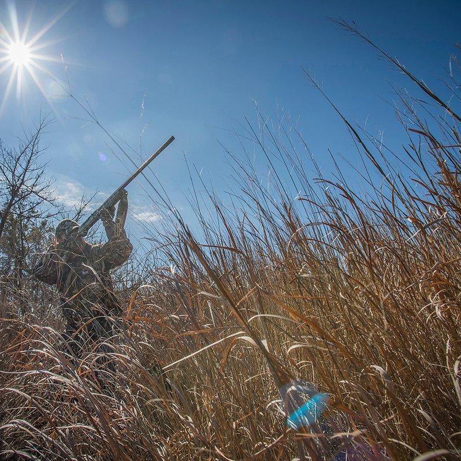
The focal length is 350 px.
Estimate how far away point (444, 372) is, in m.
0.83
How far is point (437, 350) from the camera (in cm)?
86.0
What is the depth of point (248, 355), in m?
1.05
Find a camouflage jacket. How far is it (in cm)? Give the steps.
Pixel: (83, 267)
Endpoints: (37, 277), (129, 255)
Size in the image = sqrt((129 - 37)^2 + (277 - 255)^2) = 95 px
True size: about 64.6 cm
Depth = focal length * true size / size in the image = 350 * 64.6 / 95 = 238.0 cm
